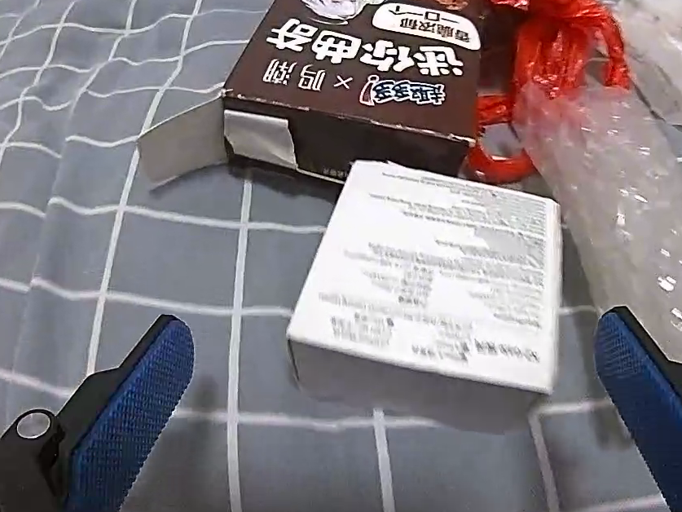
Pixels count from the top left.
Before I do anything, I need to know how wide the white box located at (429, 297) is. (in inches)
2.7 inches

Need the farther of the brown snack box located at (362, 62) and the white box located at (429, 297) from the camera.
the brown snack box

